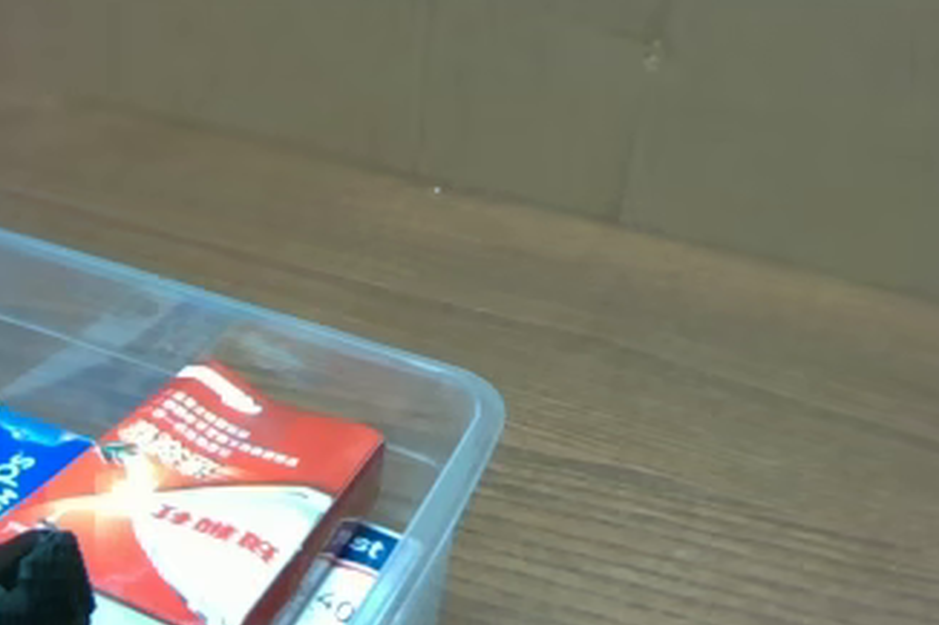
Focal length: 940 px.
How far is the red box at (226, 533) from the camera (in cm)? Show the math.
Real size: about 7.1 cm
Endpoints: (98, 444), (308, 590)
Size in the image = sqrt((308 - 98)^2 + (590 - 444)^2) = 256 px
Distance from the camera = focal length * real size / size in the image = 940 * 7.1 / 256 = 26.1 cm
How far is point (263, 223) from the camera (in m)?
0.583
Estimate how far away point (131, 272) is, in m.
0.316
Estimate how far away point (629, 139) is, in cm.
62.5
